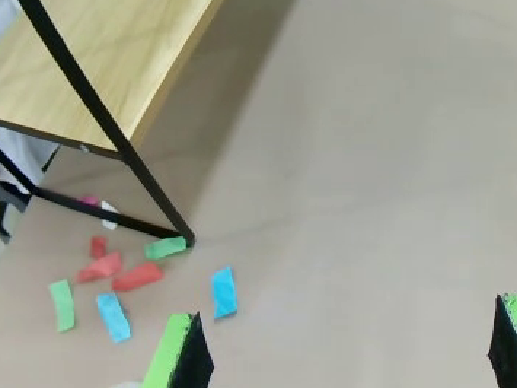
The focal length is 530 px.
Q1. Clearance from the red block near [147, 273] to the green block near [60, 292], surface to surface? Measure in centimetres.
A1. 4.3

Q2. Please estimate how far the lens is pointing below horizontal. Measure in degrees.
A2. 60

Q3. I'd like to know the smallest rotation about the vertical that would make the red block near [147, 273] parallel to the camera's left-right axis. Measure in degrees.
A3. 22

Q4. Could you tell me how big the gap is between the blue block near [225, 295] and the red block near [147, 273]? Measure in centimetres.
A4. 5.1

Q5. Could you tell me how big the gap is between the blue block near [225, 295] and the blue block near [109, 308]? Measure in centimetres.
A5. 7.9

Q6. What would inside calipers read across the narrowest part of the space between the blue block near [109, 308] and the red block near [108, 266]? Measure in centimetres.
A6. 2.0

